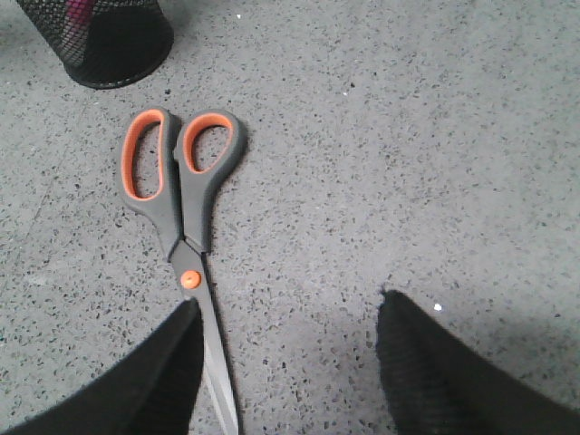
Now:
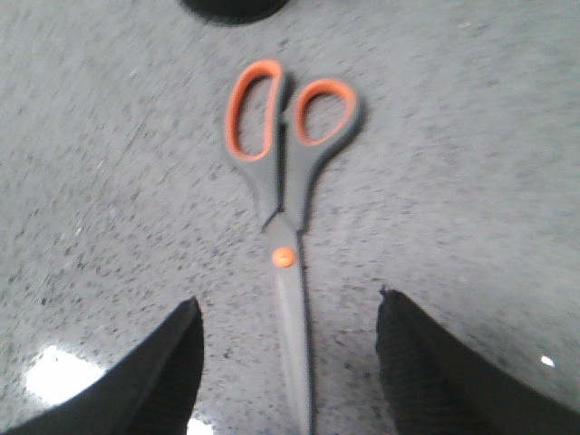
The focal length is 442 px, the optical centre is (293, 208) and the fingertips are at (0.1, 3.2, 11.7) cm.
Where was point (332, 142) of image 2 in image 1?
[219, 166]
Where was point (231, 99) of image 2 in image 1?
[124, 150]
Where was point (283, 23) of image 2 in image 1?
[164, 75]
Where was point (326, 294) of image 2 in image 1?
[237, 303]
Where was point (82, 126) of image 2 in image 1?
out of view
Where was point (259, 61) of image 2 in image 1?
[144, 111]
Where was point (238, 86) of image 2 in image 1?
[130, 137]
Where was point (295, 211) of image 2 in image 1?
[196, 235]
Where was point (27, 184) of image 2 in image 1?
out of view
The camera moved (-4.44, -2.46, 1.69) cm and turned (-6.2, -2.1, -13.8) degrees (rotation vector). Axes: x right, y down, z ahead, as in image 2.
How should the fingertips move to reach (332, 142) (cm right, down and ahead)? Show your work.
Same point in image 1: (219, 166)
Lens distortion: small
Corrected for the turn = (219, 166) rotated by (6.2, 2.1, 13.8) degrees = (252, 103)
Parallax in x = 252 - 332 = -80 px
Pixels from centre = 252 - 293 = -41 px
Depth = (focal length * move right - pixels from centre * move ahead) / parallax = (442 * (-4.44) - (-41) * 1.69) / (-80) = (-1962.48 - (-69.29)) / (-80) = -1893.19 / (-80) = 23.7 cm
Right of the camera = (x - centre x) * depth / focal length = (332 - 293) * 23.7 / 442 = 2.1 cm
Down from the camera = (y - centre y) * depth / focal length = (142 - 208) * 23.7 / 442 = -3.5 cm
Offset = (right, down, depth) - fingertips = (2.1, -3.5, 23.7) - (0.1, 3.2, 11.7) = (2.0, -6.7, 12.0) cm
If I closed now, would that point be between the fingertips? no
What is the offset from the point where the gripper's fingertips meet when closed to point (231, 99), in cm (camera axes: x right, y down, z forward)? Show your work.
Same point in image 1: (124, 150)
Lens distortion: small
Corrected for the turn = (124, 150) rotated by (6.2, 2.1, 13.8) degrees = (163, 64)
Parallax in x = 163 - 231 = -68 px
Pixels from centre = 163 - 293 = -130 px
Depth = (focal length * move right - pixels from centre * move ahead) / parallax = (442 * (-4.44) - (-130) * 1.69) / (-68) = (-1962.48 - (-219.7)) / (-68) = -1742.78 / (-68) = 25.6 cm
Right of the camera = (x - centre x) * depth / focal length = (231 - 293) * 25.6 / 442 = -3.6 cm
Down from the camera = (y - centre y) * depth / focal length = (99 - 208) * 25.6 / 442 = -6.3 cm
Offset = (right, down, depth) - fingertips = (-3.6, -6.3, 25.6) - (0.1, 3.2, 11.7) = (-3.7, -9.5, 13.9) cm
If I closed now, would that point be between the fingertips? no
